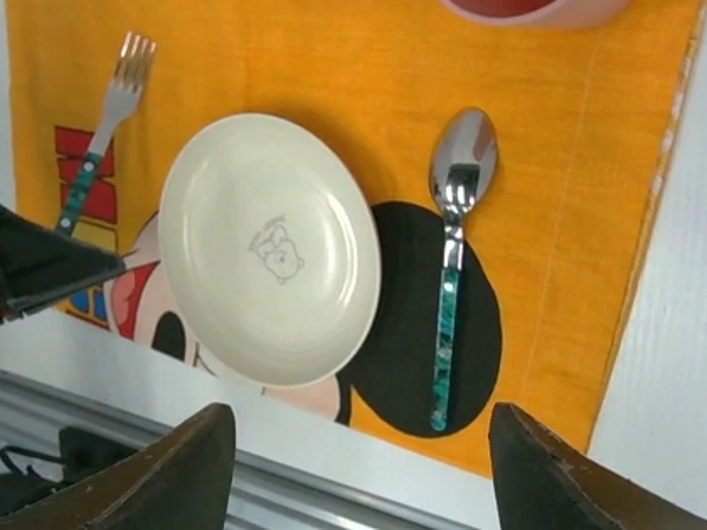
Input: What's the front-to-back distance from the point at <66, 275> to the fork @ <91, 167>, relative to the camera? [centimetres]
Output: 9.2 cm
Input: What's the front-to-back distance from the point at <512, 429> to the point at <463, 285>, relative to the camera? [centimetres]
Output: 30.3 cm
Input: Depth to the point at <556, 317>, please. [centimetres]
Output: 39.7 cm
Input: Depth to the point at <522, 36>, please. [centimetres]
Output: 38.1 cm
